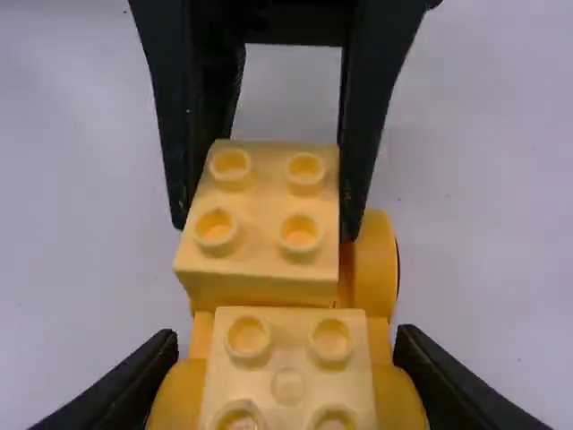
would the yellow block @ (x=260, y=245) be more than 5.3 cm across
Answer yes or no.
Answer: no
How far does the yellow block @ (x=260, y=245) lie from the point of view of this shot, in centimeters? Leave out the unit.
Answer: 7.2
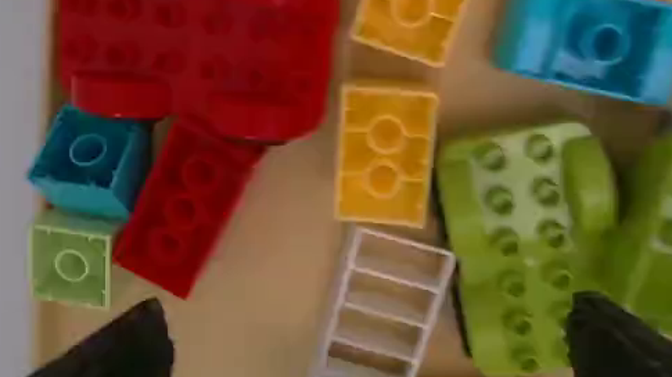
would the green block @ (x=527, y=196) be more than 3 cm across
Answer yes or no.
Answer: yes
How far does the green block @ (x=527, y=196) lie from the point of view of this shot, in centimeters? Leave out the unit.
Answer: 18.9
